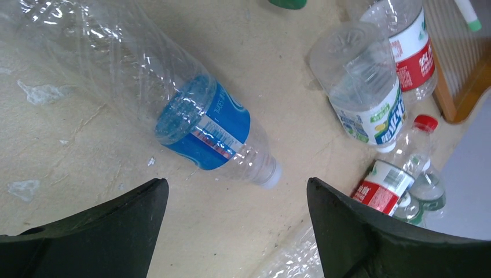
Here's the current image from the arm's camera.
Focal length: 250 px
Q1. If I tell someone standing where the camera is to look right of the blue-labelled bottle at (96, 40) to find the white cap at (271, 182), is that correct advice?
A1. Yes.

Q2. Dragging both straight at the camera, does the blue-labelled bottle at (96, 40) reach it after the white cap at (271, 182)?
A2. No.

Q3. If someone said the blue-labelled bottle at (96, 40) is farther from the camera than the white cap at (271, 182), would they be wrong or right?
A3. Wrong.

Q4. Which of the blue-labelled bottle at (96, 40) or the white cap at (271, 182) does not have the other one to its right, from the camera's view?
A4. The white cap.

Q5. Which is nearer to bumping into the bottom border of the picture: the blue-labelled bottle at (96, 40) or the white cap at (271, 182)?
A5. The white cap.

